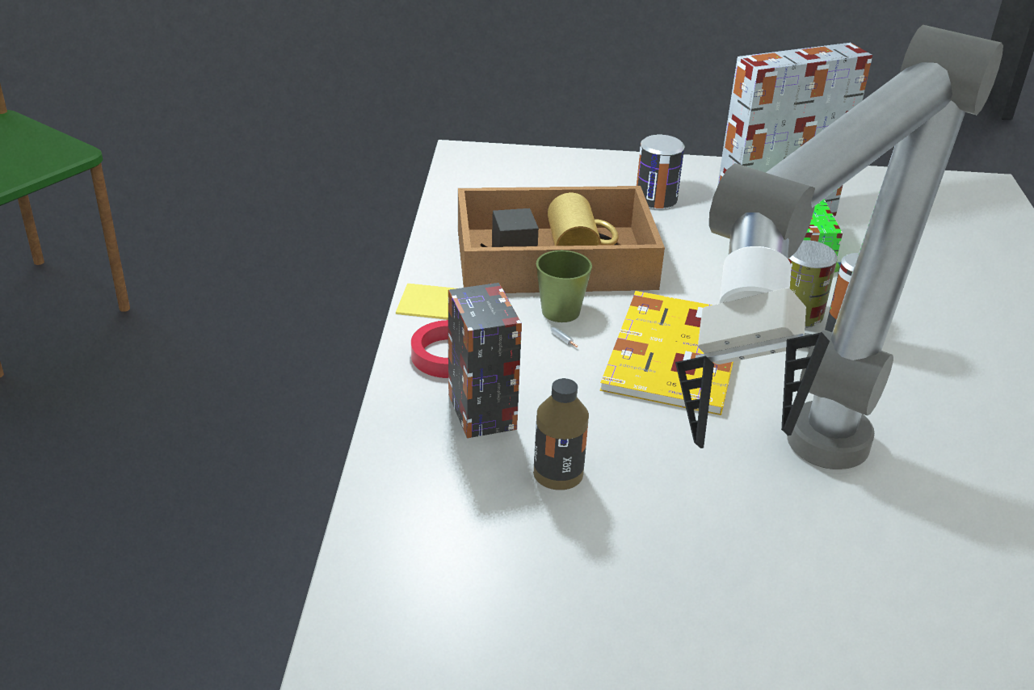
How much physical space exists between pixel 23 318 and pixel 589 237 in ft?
6.045

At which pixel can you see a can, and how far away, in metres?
(660,170), 1.866 metres

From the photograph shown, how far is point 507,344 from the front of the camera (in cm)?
133.5

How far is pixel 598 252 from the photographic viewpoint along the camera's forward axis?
1.654 meters

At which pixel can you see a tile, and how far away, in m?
(424, 301), 1.646 m

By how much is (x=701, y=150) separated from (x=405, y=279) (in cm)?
244.7

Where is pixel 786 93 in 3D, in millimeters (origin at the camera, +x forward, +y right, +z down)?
(1727, 419, -392)

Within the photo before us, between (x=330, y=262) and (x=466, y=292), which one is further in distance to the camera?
(x=330, y=262)

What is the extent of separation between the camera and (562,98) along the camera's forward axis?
4.260m

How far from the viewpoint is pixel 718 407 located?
1.454m

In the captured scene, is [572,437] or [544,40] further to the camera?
[544,40]

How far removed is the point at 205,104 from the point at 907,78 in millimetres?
3358

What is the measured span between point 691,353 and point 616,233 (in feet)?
0.993

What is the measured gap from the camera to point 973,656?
114.7 cm

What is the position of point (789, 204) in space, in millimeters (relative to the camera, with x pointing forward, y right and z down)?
(1128, 277, -142)

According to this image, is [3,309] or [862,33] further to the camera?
[862,33]

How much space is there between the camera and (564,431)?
50.29 inches

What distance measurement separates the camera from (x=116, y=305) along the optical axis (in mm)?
3006

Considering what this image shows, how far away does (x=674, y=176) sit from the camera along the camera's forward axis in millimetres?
1879
